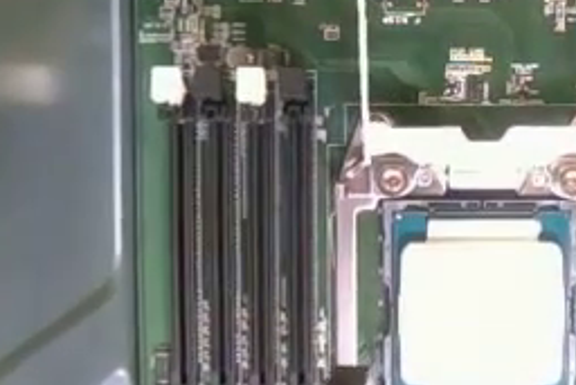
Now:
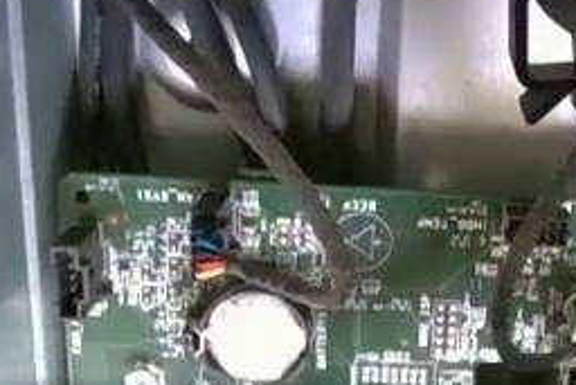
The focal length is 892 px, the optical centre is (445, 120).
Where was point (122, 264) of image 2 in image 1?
out of view
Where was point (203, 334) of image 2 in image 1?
out of view
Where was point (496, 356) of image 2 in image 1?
out of view
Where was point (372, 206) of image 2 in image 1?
out of view
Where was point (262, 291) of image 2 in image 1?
out of view
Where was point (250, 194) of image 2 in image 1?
out of view
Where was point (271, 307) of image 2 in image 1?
out of view
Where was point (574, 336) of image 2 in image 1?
out of view
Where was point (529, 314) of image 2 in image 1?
out of view
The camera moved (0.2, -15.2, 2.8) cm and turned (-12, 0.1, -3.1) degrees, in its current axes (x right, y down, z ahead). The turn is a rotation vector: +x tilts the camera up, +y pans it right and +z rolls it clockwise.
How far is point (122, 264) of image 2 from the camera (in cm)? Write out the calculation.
Same point in image 1: out of view, so can't triangulate
Estimated depth ≈ 17.7 cm
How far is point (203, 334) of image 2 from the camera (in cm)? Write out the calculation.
Same point in image 1: out of view, so can't triangulate
Estimated depth ≈ 17.5 cm
